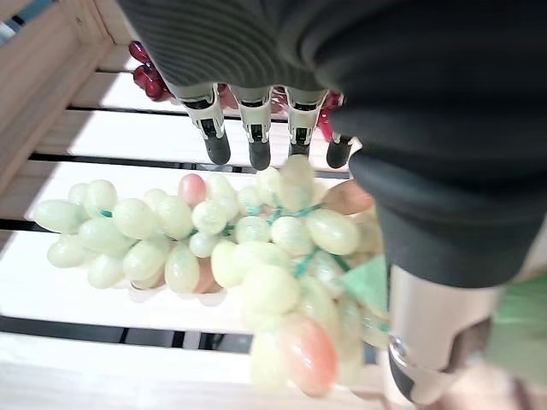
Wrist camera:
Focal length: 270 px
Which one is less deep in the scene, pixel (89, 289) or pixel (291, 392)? Pixel (291, 392).
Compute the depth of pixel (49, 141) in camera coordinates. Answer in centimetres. Around 26.6 centimetres.
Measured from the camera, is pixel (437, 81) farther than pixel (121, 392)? No.
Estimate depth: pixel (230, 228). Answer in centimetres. Around 17.1 centimetres.
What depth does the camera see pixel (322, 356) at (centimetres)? Around 10.8 centimetres.
